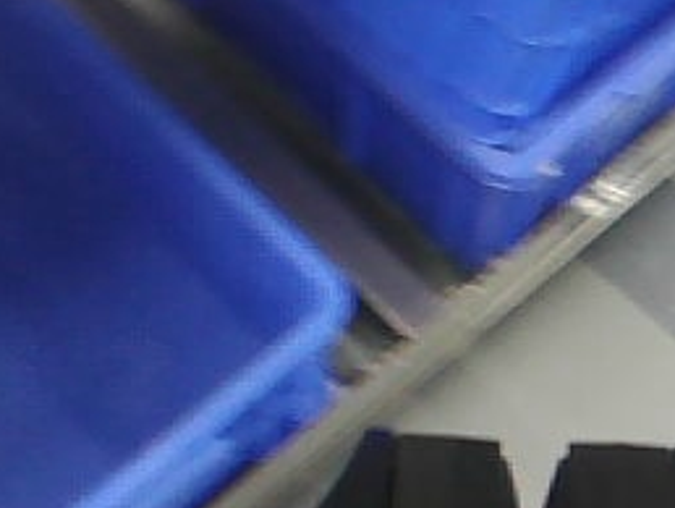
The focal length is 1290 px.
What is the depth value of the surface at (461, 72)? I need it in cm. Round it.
86 cm

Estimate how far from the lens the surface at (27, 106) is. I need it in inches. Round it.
40 in

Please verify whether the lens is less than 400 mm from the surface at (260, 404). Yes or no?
no

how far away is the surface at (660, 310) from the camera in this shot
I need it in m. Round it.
1.27 m

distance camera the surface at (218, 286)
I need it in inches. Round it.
38 in

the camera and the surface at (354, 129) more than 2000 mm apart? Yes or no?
no

